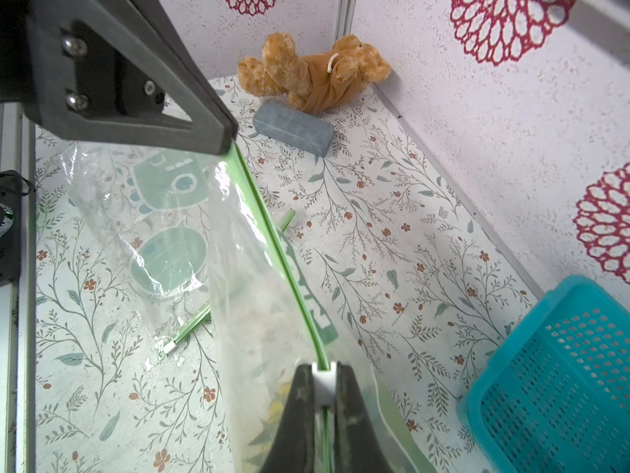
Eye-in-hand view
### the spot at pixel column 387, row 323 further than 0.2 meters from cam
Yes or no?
yes

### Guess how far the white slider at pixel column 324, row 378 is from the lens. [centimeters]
8.8

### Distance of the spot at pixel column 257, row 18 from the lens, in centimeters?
64.2

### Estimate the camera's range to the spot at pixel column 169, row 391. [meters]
0.350

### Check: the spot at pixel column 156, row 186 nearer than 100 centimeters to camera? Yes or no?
yes

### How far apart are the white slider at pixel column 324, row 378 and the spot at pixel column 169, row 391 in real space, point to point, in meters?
0.353

